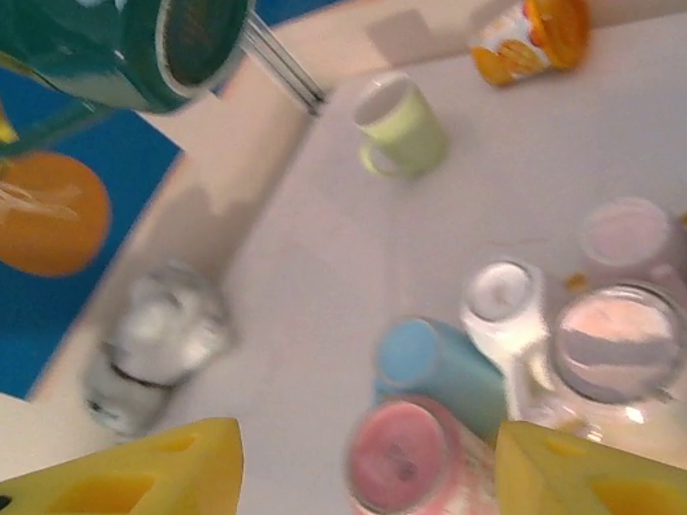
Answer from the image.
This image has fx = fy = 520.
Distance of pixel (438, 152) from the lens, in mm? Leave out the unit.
623
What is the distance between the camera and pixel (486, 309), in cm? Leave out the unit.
35.3
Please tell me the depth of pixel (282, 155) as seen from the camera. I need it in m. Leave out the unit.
0.950
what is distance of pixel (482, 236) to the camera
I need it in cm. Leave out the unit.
53.4
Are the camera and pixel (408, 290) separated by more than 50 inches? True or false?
False.
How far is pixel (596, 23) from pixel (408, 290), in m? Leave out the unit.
0.384
